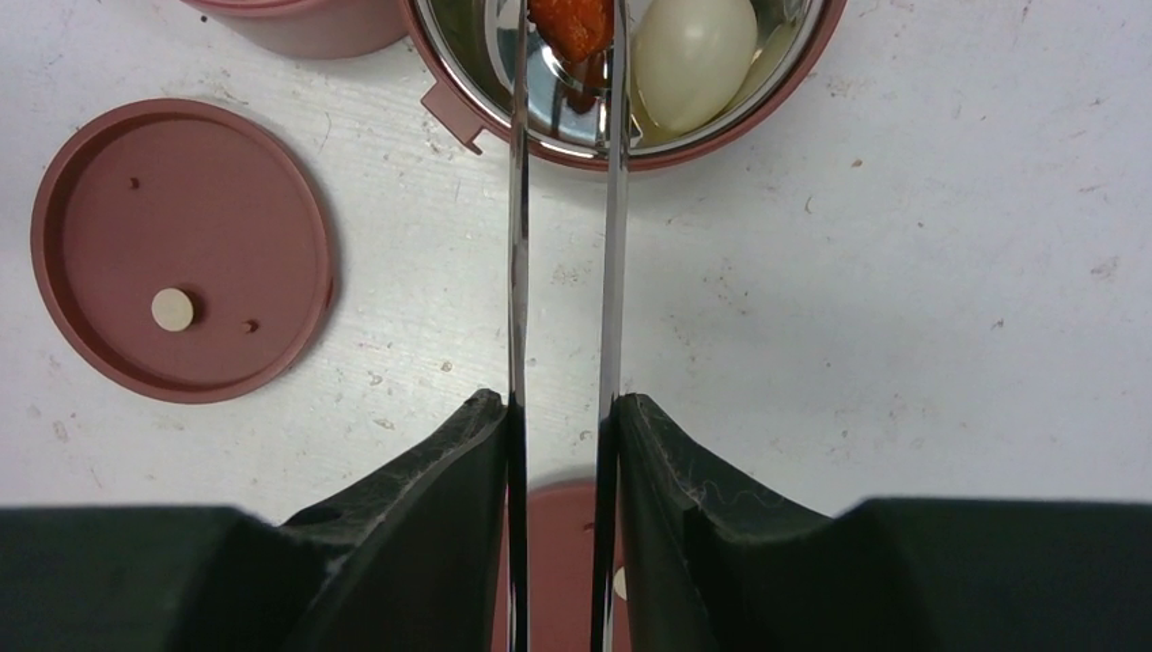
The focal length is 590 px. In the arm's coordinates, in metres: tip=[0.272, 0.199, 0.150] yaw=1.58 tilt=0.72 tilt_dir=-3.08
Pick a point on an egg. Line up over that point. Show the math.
Egg: pixel (693, 44)
Spot straight below the gripper: (577, 316)
Gap right in the picture ≈ 0.046 m
Gap up in the picture ≈ 0.114 m
Picture right, in the arm's axes = (cos(yaw), sin(yaw)) = (cos(1.58), sin(1.58)) = (-0.009, 1.000)
Picture up, in the arm's axes = (-sin(yaw), cos(yaw)) = (-1.000, -0.009)
Move = gap right × picture right + gap up × picture up = 0.046 × (-0.009, 1.000) + 0.114 × (-1.000, -0.009) = (-0.114, 0.045) m
Target = tip + move = (0.272, 0.199) + (-0.114, 0.045) = (0.158, 0.244) m
Length of the move = √((-0.114)² + 0.045²) = 0.123 m
Already lined up (within 0.02 m)? 0.123 ≥ 0.02, so no
